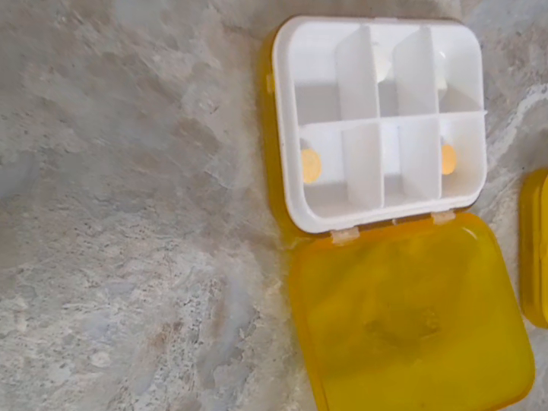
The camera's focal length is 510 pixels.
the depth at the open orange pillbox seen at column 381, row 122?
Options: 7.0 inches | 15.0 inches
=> 7.0 inches
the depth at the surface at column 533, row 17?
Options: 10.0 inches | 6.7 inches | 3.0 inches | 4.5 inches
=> 10.0 inches
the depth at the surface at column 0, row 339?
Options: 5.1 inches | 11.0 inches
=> 5.1 inches
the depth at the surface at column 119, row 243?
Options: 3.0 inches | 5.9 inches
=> 5.9 inches
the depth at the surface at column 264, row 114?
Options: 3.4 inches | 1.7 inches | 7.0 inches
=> 7.0 inches
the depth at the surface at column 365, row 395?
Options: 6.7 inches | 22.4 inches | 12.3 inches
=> 6.7 inches
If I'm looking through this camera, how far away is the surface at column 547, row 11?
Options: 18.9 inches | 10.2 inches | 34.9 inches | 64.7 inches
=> 10.2 inches
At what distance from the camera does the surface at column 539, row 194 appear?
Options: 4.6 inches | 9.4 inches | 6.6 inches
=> 9.4 inches
